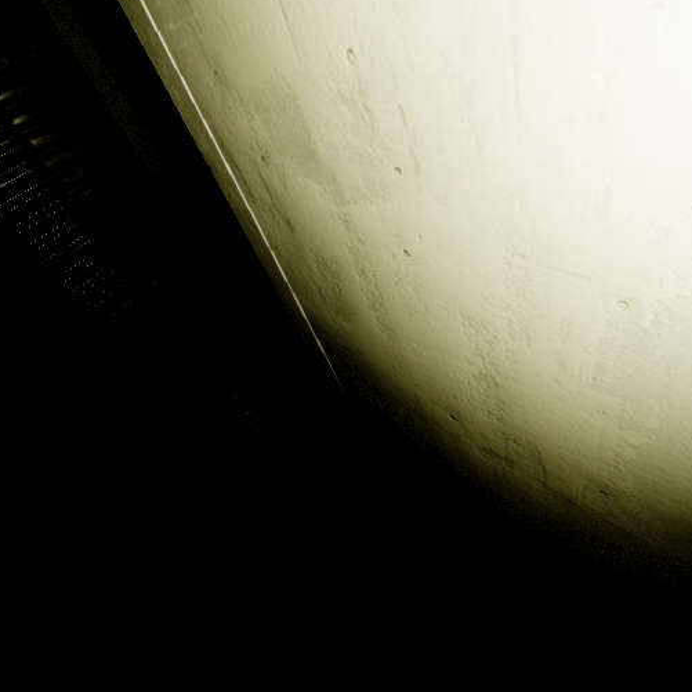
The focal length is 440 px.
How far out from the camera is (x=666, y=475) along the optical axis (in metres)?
2.15

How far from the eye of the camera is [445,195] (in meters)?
1.82

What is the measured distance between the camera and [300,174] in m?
2.43

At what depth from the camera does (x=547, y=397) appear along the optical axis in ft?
7.69

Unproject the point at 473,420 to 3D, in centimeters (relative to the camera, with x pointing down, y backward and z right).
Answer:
(51, -312, 89)

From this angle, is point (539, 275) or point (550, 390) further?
point (550, 390)

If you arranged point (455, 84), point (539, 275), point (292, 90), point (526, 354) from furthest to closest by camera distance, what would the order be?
point (526, 354), point (292, 90), point (539, 275), point (455, 84)

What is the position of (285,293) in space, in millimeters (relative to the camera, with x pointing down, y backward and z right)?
(-468, -3812, -521)

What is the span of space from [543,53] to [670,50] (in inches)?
12.5

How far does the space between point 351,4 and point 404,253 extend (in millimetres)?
1130

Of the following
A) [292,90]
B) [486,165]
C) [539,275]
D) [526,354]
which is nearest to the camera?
[486,165]

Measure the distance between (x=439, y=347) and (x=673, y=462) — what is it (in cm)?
127

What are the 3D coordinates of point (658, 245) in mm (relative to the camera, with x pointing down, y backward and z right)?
(-328, -1372, 1007)

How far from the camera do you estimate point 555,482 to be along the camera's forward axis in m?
2.94

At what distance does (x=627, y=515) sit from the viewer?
2635 mm

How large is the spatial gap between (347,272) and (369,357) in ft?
3.04

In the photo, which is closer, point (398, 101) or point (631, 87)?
point (631, 87)

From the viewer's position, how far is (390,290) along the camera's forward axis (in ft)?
8.71

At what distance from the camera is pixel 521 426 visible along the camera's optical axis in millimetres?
2733

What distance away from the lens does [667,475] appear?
214 centimetres

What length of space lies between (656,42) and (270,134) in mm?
1844

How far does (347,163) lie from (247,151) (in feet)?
2.81

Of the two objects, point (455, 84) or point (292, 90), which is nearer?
point (455, 84)
